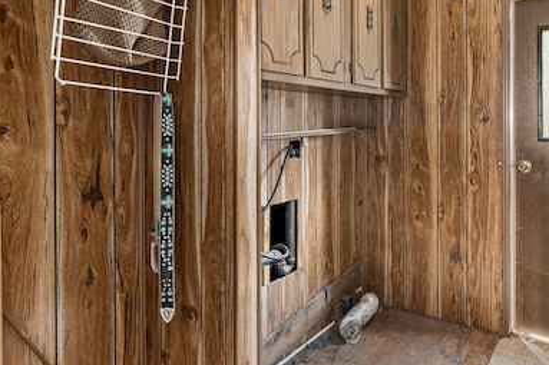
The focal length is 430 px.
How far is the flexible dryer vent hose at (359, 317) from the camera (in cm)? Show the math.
Edge pixels: (374, 293), (342, 339)
Real size ≈ 32.7 cm
Size in pixels = √((374 - 342)² + (339 - 293)²) = 56 px
Distance = focal length × real size / size in pixels = 430 × 32.7 / 56 = 251.1 cm
